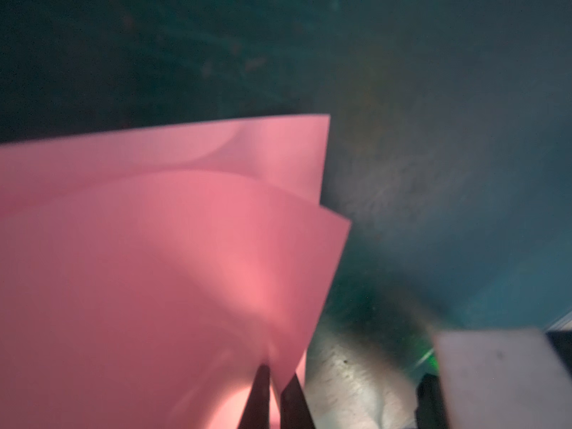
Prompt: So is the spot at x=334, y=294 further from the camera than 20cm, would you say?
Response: No

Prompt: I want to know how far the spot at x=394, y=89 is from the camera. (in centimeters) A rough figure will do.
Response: 7cm.

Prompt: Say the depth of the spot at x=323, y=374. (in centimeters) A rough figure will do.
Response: Estimated at 12cm.

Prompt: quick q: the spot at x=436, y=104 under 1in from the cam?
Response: No

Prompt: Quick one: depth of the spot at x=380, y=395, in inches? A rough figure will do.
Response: 7in from the camera.

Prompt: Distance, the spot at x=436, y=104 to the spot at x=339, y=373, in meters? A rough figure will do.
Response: About 0.12m, straight-line.

